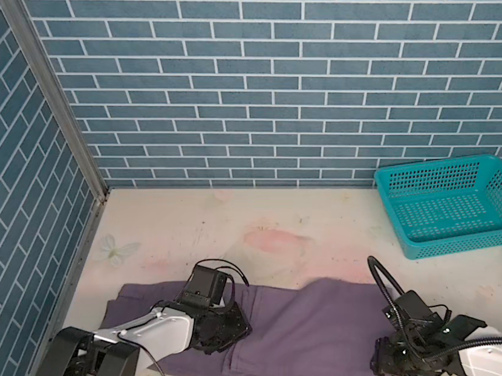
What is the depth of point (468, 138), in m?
1.146
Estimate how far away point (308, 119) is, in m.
1.097
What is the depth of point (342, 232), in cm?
116.0
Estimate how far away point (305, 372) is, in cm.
89.8
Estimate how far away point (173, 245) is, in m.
1.115
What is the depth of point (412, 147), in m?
1.170
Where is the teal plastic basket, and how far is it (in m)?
(440, 207), 1.199 m
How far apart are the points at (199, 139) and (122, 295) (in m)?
0.429
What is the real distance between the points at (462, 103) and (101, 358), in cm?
94.5
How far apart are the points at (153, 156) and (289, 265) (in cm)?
47.5
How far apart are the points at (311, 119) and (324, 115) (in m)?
0.037
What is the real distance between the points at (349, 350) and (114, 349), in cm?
53.7
